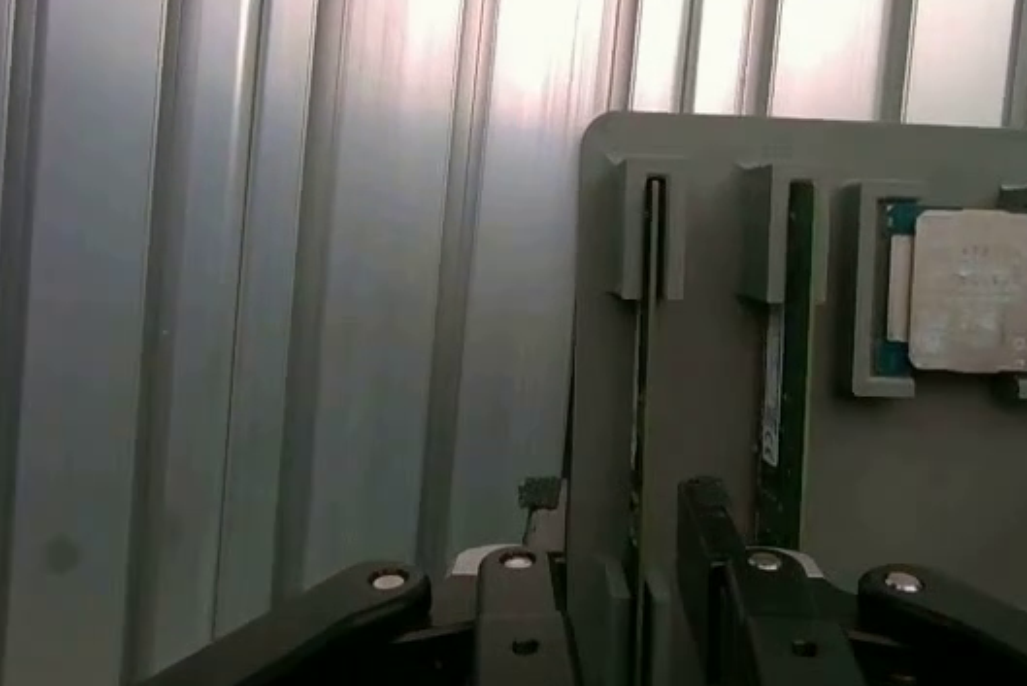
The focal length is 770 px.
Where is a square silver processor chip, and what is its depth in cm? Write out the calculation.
Pixel: (987, 267)
Edge pixels: (981, 371), (989, 210)
Span in the image = sqrt((989 - 981)**2 + (371 - 210)**2) = 161 px
True span ~ 4.3 cm
Depth = focal length * true span / span in the image = 770 * 4.3 / 161 = 20.6 cm
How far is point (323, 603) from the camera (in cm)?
9.2
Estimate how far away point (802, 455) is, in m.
0.187
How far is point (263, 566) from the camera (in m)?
0.212
